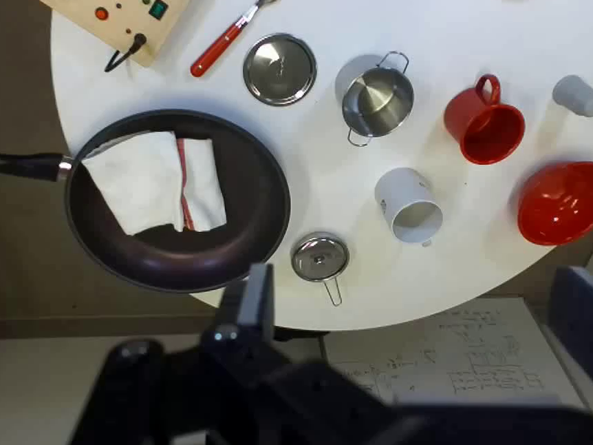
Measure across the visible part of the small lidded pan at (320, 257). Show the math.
Real size ≈ 9.1 cm
Opposite edges: (312, 281), (344, 243)
Apparent size = sqrt((344 - 312)^2 + (281 - 243)^2) = 50 px
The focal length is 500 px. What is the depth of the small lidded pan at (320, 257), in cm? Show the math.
Distance = focal length * real size / apparent size = 500 * 9.1 / 50 = 91.0 cm
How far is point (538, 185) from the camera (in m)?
0.832
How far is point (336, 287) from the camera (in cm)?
92.4
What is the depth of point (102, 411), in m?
0.089
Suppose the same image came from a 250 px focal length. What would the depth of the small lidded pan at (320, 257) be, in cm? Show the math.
Distance = focal length * real size / apparent size = 250 * 9.1 / 50 = 45.5 cm
